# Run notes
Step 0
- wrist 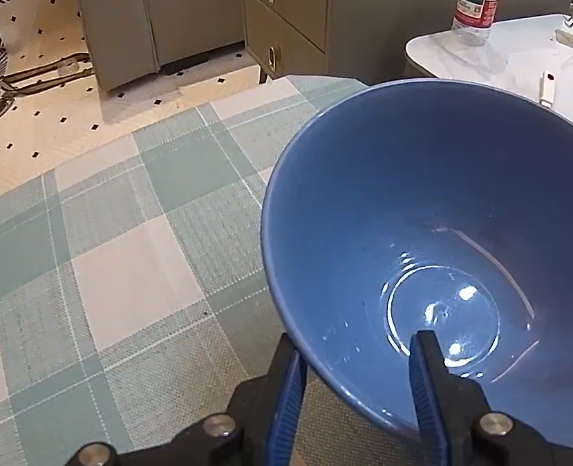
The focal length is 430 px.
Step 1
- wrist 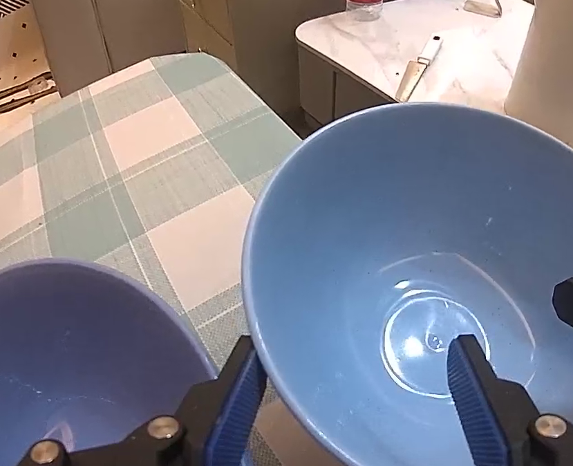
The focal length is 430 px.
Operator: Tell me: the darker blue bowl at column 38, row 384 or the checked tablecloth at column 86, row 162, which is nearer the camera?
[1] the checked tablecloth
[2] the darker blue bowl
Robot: 2
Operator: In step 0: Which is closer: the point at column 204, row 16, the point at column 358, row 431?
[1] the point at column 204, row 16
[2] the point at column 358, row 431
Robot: 2
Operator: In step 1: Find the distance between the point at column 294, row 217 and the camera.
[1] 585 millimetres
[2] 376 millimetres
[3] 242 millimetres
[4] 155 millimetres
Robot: 4
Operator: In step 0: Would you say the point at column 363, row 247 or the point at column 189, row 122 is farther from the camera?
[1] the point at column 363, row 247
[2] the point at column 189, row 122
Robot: 2
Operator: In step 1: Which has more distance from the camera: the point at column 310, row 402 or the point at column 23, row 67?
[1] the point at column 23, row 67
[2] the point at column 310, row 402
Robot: 1
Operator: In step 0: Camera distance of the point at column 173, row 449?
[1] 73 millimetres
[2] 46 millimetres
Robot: 1
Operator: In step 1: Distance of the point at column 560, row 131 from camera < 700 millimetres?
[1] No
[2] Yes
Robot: 2
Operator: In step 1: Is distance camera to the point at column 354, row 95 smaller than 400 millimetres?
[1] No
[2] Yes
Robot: 1
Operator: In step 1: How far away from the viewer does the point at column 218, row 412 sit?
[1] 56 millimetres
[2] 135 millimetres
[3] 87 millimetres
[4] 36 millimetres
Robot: 3
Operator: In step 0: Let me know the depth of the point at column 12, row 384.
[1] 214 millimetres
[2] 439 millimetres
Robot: 1
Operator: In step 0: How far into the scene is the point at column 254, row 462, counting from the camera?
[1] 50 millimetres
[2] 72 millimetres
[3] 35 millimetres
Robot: 2
